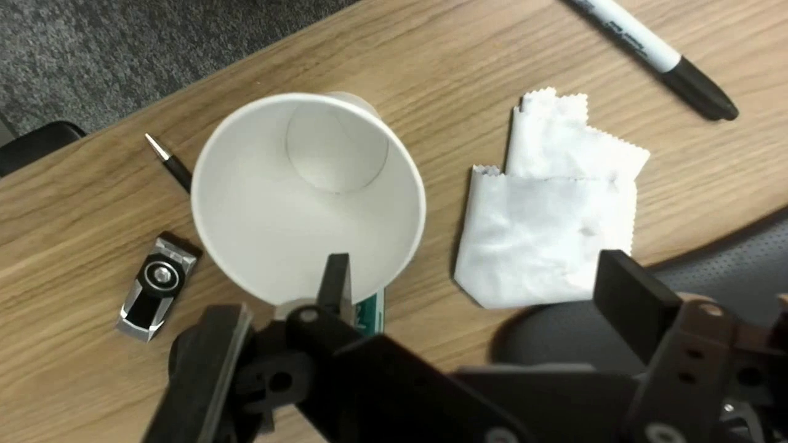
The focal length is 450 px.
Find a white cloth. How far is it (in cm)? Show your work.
Position in the image: (548, 234)
Edge pixels: (533, 304), (574, 95)
Size in the image = √((574 - 533)² + (304 - 95)²) = 213 px
Actual size ≈ 13.0 cm
Depth = focal length × actual size / size in the image = 450 × 13.0 / 213 = 27.5 cm
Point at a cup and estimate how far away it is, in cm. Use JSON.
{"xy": [301, 203], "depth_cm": 24.8}
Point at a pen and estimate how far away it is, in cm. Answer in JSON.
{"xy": [171, 164], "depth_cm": 27.0}
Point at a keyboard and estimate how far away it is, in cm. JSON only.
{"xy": [732, 265], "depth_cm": 27.2}
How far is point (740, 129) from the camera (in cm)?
25.8
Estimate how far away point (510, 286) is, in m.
0.288
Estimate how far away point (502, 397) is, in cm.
8.9
